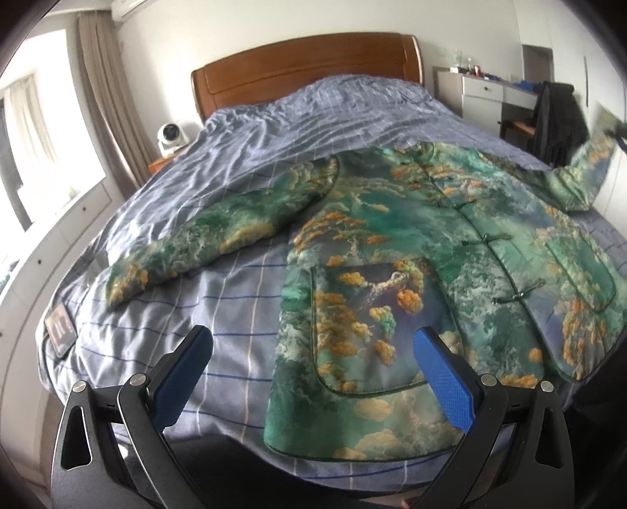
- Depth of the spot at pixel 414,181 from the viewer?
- 16.5 inches
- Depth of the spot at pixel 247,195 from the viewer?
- 17.7 inches
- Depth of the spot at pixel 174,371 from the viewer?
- 2.8 inches
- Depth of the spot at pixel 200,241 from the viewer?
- 13.8 inches
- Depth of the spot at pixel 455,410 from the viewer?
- 2.4 inches
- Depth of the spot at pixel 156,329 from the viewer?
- 11.0 inches
